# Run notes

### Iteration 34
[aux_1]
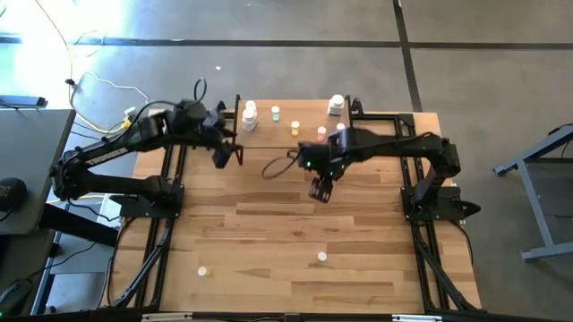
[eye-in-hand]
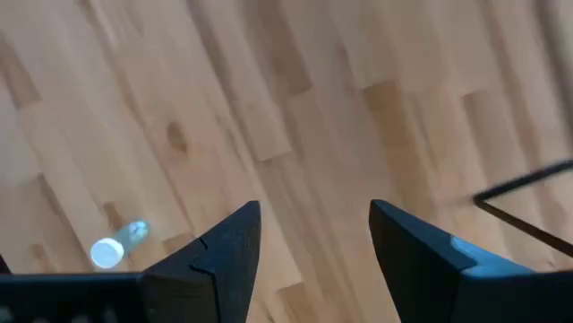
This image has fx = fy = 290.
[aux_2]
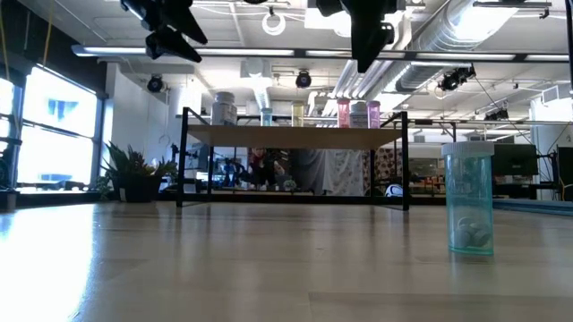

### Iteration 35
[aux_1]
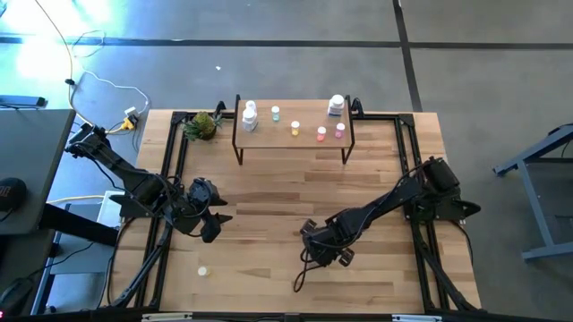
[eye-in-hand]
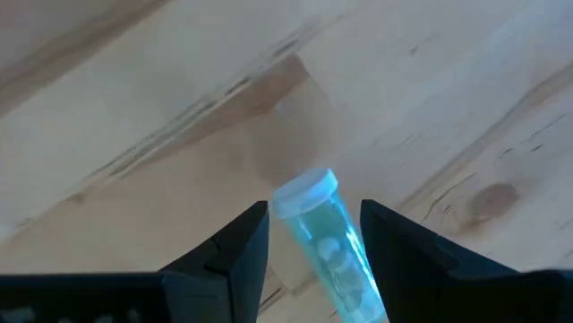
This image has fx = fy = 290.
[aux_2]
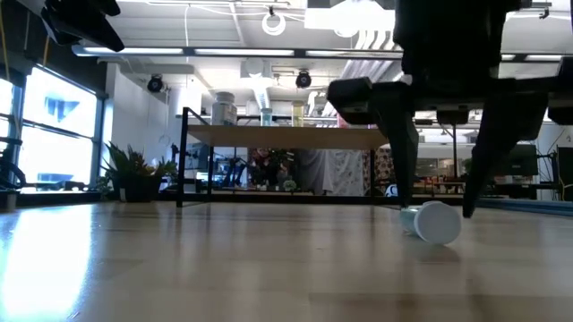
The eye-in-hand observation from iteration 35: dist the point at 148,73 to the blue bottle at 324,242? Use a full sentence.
The distance of the point at 148,73 from the blue bottle at 324,242 is about 9.9 centimetres.
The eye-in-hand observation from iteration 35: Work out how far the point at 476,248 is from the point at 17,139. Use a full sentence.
The point at 476,248 and the point at 17,139 sit about 20.2 centimetres from each other.
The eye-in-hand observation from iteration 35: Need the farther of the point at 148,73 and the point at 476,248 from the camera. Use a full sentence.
Seen from the camera, of the point at 148,73 and the point at 476,248 the further one is the point at 476,248.
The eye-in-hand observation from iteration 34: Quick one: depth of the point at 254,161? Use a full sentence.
The distance between the lens and the point at 254,161 is 30.9 centimetres.
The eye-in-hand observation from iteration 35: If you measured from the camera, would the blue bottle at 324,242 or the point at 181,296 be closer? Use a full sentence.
Looking at the blue bottle at 324,242 and the point at 181,296, what sits nearer the lens is the point at 181,296.
